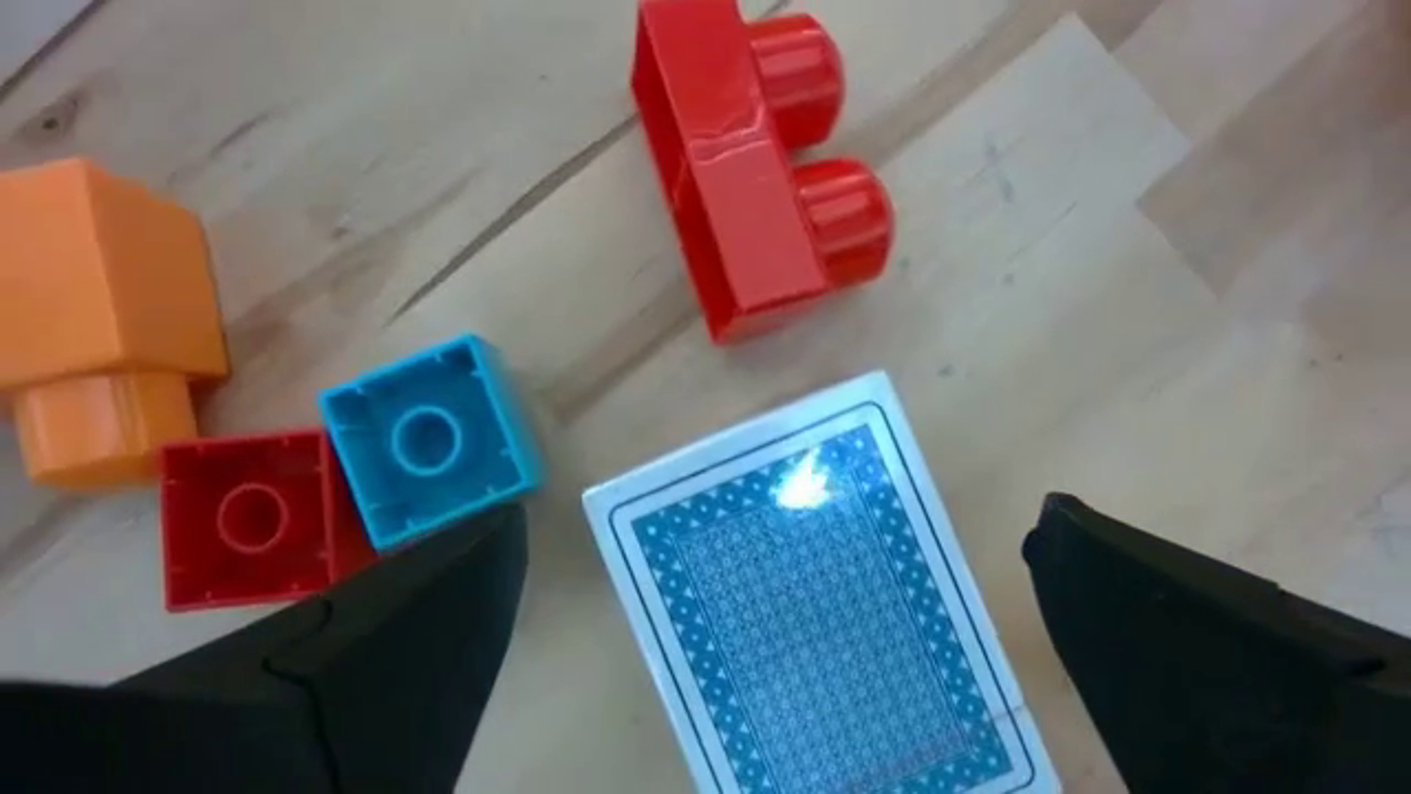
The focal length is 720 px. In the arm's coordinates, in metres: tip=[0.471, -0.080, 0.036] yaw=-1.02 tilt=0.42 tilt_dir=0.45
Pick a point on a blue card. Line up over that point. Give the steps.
Blue card: pixel (814, 594)
Where the gripper would land: (757, 511)
Offset right in the picture: about 0.011 m
Offset up in the picture: about -0.016 m
Picture right, in the arm's axes = (cos(yaw), sin(yaw)) = (cos(-1.02), sin(-1.02)) = (0.523, -0.852)
Picture up, in the arm's axes = (-sin(yaw), cos(yaw)) = (0.852, 0.523)
Move = offset right * picture right + offset up * picture up = 0.011 * (0.523, -0.852) + (-0.016) * (0.852, 0.523) = (-0.008, -0.018) m
Target = tip + move = (0.471, -0.080) + (-0.008, -0.018) = (0.463, -0.098) m
Distance to move = sqrt((-0.008)^2 + (-0.018)^2) = 0.01970 m
Lined up before the move (within 0.02 m)? 0.01970 < 0.02, so yes
